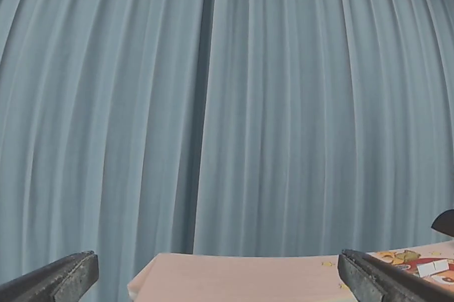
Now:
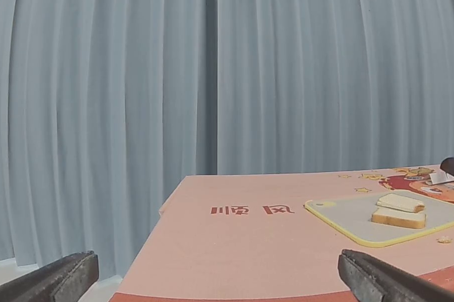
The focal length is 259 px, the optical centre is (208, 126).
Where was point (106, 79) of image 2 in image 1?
[88, 129]
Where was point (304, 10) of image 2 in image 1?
[295, 79]
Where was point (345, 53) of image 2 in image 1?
[333, 125]
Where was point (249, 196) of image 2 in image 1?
[225, 292]
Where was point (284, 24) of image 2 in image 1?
[274, 92]
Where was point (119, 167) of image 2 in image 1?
[91, 223]
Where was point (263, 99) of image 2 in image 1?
[247, 167]
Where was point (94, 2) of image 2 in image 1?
[86, 49]
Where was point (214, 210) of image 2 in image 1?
out of view
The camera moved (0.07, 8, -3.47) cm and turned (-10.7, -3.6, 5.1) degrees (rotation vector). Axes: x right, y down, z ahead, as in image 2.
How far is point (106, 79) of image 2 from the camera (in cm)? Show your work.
Match in image 1: (88, 129)
Lens distortion: too large to triangulate
Estimated depth ≈ 131.8 cm
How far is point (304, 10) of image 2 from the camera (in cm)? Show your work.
Match in image 1: (295, 79)
Lens distortion: too large to triangulate
Estimated depth ≈ 123.7 cm
